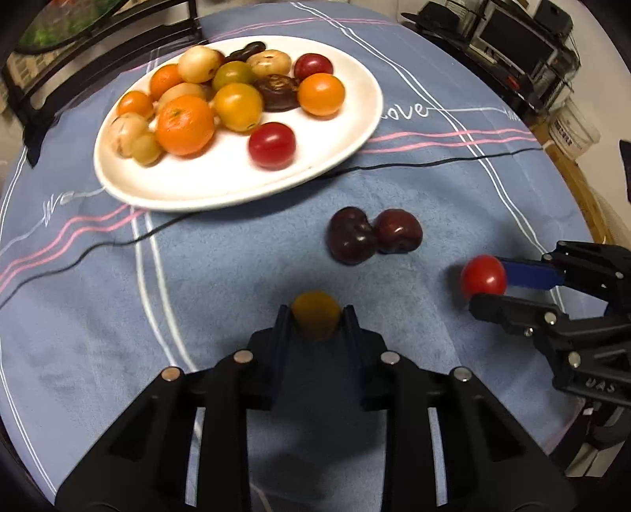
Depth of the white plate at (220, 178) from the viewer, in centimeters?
about 15cm
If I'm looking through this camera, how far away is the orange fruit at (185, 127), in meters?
about 0.13m
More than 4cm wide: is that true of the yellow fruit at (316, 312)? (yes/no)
no
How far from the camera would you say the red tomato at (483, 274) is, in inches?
about 4in
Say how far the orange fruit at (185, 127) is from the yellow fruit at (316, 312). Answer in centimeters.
about 14cm
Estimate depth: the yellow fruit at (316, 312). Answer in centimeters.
about 11cm
